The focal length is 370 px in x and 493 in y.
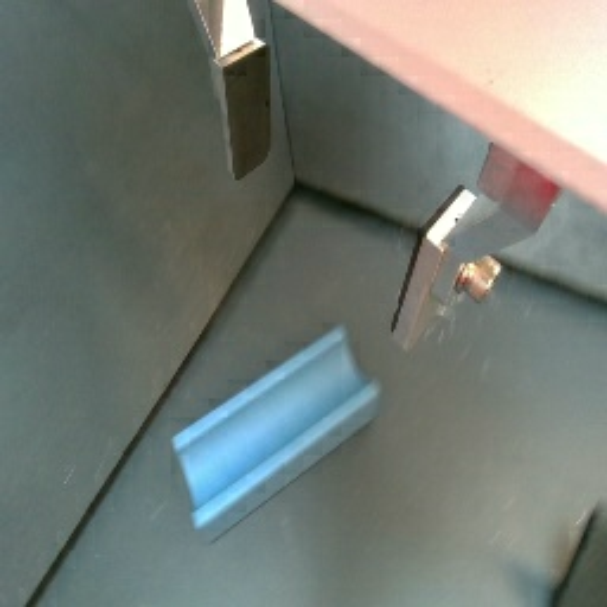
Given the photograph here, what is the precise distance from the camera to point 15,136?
0.180 m

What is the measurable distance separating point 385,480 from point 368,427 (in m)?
0.023

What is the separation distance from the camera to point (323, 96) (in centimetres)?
28.4

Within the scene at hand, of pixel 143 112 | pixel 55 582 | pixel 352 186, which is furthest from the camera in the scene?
pixel 352 186

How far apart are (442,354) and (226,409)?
0.428ft

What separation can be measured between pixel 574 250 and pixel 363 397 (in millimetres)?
158

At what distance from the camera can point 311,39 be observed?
28.5 cm

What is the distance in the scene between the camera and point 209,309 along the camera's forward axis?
0.783 ft

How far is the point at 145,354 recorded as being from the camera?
210 mm

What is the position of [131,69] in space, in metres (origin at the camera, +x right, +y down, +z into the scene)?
(-0.098, -0.106, 0.219)

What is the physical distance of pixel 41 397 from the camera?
17.7 cm

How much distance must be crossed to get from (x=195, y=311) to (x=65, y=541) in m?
0.111

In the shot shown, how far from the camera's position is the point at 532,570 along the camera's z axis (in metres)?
0.169

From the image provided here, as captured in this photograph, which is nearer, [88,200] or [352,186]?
[88,200]

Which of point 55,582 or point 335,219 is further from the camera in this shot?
point 335,219

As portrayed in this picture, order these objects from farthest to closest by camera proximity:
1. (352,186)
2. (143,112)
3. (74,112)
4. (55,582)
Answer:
1. (352,186)
2. (143,112)
3. (74,112)
4. (55,582)

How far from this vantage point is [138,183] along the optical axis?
8.50 inches

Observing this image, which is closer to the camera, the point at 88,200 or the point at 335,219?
the point at 88,200

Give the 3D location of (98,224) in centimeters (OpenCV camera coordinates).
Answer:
(-10.7, -3.3, 20.0)

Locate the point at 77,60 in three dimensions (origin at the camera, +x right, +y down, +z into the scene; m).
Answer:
(-0.120, -0.101, 0.200)

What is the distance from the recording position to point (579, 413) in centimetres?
20.2

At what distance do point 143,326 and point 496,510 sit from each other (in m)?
0.200

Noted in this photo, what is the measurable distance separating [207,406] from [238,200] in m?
0.110
